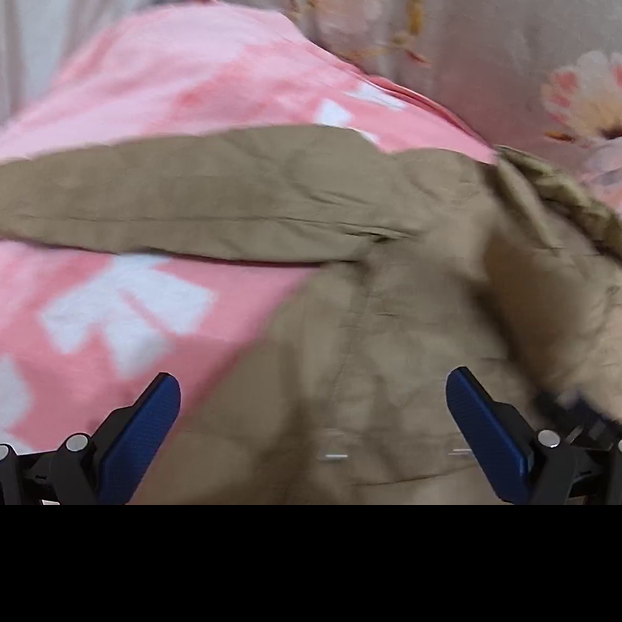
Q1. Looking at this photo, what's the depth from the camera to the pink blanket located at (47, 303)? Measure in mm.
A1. 157

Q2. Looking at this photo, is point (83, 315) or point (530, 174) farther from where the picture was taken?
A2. point (530, 174)

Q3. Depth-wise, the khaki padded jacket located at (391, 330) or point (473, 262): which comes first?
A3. khaki padded jacket located at (391, 330)

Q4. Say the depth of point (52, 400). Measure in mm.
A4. 124

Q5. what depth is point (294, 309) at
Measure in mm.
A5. 181

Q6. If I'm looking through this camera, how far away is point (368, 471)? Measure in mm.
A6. 129

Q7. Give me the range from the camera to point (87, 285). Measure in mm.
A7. 174

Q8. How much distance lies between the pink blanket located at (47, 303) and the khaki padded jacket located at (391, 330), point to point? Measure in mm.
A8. 219

